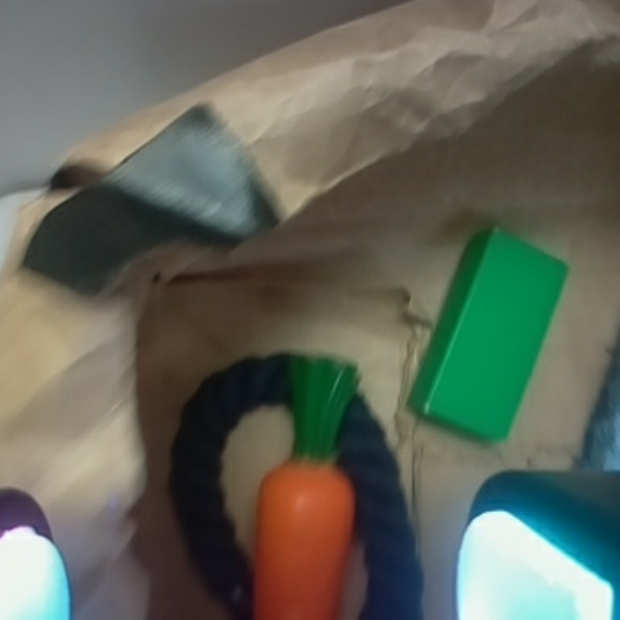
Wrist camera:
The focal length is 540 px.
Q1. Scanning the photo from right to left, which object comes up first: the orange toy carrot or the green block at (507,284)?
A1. the green block

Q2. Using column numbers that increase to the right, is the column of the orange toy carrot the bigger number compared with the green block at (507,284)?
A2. no

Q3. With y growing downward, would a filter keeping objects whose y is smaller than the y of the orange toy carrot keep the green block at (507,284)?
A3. yes

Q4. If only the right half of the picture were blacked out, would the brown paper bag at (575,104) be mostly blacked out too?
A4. yes

